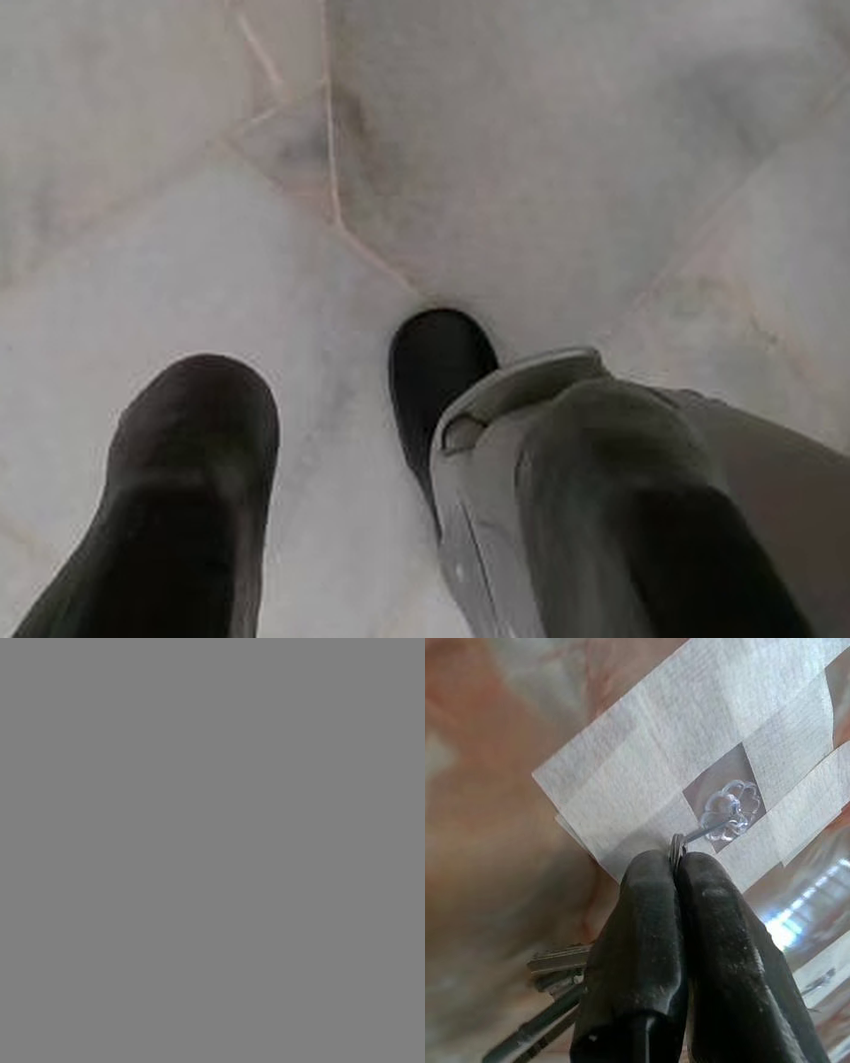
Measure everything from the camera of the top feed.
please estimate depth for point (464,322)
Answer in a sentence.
The z-distance from the camera to point (464,322) is 61.8 cm.
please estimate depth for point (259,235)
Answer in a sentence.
The z-distance from the camera to point (259,235) is 62.1 cm.
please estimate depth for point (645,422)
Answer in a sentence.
The z-distance from the camera to point (645,422) is 9.1 cm.
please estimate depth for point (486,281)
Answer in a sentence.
The z-distance from the camera to point (486,281) is 63.1 cm.
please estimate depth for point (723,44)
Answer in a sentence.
The z-distance from the camera to point (723,44) is 64.0 cm.
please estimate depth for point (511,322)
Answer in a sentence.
The z-distance from the camera to point (511,322) is 63.2 cm.
